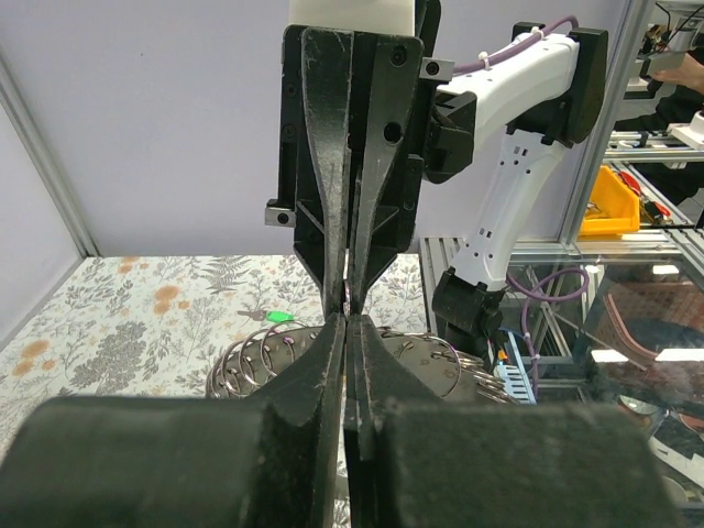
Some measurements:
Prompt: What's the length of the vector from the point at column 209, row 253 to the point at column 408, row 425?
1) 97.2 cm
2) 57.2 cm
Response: 1

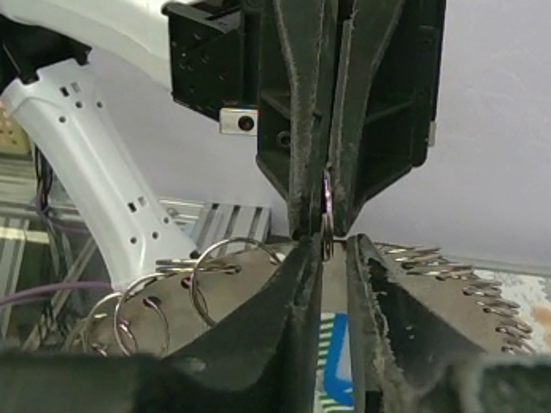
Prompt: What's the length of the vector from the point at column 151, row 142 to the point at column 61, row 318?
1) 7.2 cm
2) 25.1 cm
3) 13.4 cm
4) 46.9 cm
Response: 2

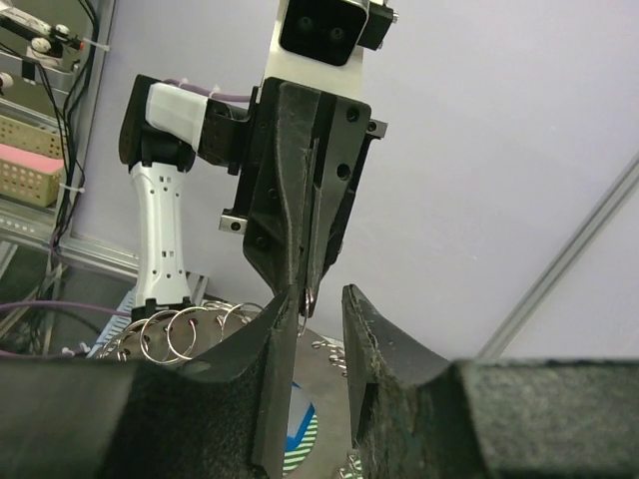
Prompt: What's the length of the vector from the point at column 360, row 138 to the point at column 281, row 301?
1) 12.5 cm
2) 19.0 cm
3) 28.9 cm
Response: 1

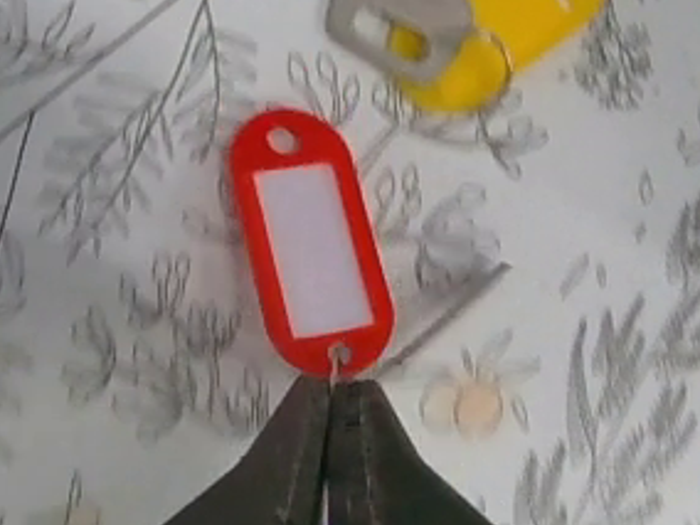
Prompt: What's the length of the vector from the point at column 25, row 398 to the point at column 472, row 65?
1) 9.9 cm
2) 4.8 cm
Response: 1

